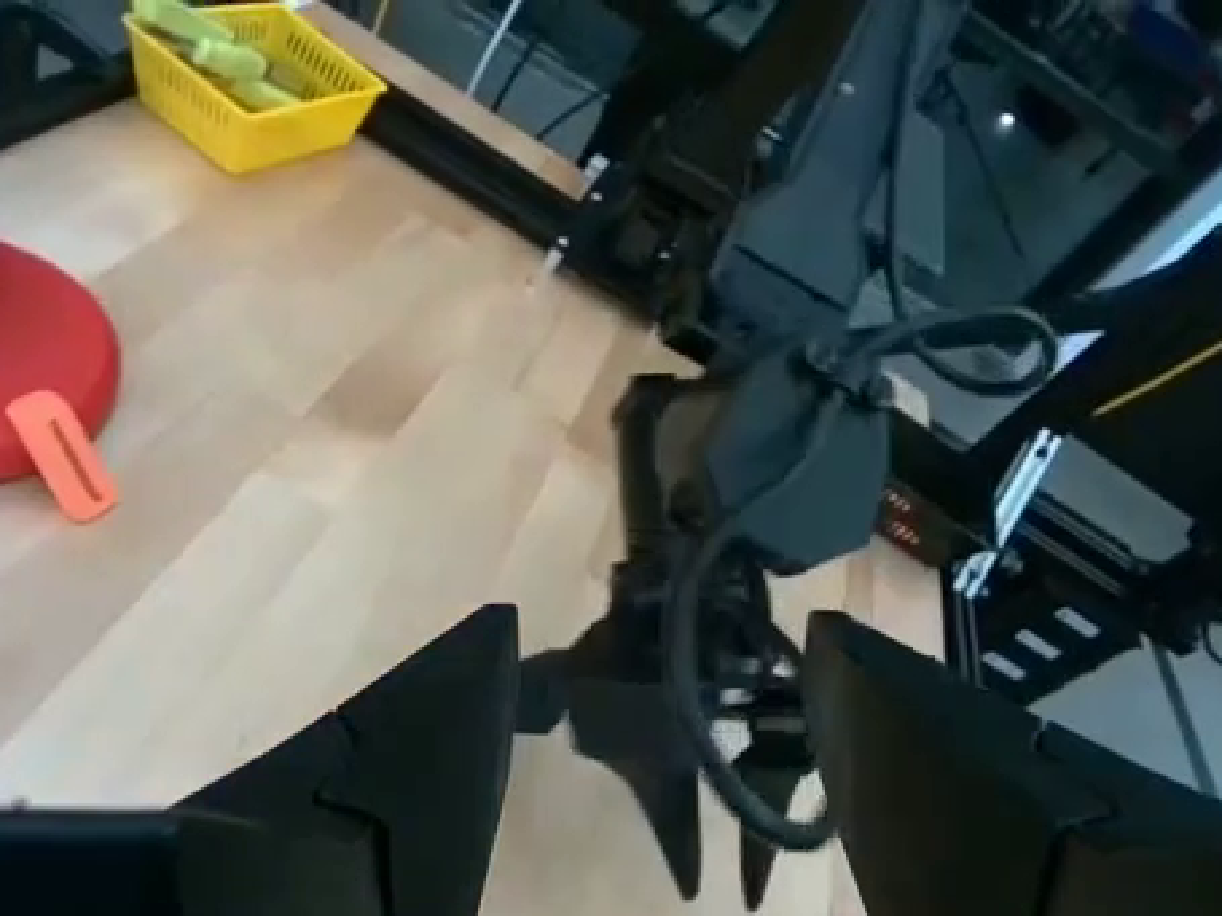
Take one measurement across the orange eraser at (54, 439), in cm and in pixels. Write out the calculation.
Physical size ≈ 6.2 cm
Edge pixels: (28, 392), (98, 516)
Apparent size = √((98 − 28)² + (516 − 392)²) = 142 px
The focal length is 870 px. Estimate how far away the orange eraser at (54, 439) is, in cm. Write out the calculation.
Depth = focal length × physical size / apparent size = 870 × 6.2 / 142 = 38.0 cm
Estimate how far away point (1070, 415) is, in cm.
70.6
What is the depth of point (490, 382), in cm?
59.9
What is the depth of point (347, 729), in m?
0.071
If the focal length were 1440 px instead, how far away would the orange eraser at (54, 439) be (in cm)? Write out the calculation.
Depth = focal length × physical size / apparent size = 1440 × 6.2 / 142 = 62.9 cm
